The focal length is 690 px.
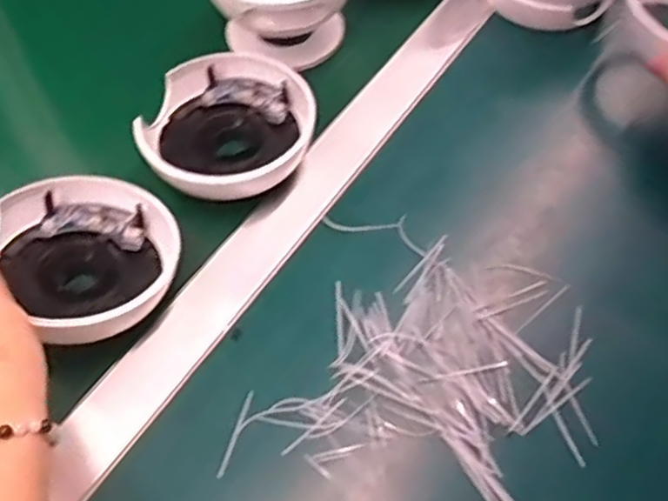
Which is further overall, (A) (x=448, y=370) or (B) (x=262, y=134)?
(B) (x=262, y=134)

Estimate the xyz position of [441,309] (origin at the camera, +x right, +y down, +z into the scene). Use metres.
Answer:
(0.065, 0.036, 0.419)

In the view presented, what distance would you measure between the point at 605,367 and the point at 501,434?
0.077 metres

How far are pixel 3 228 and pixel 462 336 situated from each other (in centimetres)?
28.6

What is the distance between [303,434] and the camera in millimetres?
377

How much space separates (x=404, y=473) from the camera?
1.203 ft

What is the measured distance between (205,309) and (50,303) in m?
0.102

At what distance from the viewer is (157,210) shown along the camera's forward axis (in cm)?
43.1

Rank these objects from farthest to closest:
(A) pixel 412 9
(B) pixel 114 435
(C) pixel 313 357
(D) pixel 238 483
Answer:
(A) pixel 412 9
(B) pixel 114 435
(C) pixel 313 357
(D) pixel 238 483

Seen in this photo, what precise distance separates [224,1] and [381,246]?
209 mm

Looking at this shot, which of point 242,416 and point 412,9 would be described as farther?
point 412,9

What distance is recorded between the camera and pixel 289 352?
408 millimetres

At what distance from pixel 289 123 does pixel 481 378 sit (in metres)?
0.219

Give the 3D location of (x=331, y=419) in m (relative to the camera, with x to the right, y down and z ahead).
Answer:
(-0.001, 0.094, 0.381)

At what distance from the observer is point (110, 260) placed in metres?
0.431

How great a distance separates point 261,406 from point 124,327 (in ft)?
0.293

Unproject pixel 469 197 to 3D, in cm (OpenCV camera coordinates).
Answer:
(9.3, -3.7, 47.0)

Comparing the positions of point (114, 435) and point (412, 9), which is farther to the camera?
point (412, 9)

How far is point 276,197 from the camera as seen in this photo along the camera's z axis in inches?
19.70

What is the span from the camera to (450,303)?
0.421 meters

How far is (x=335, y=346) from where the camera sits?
409 millimetres

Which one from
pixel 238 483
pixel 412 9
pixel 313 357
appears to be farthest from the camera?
pixel 412 9

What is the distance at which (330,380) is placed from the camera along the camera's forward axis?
0.396 metres
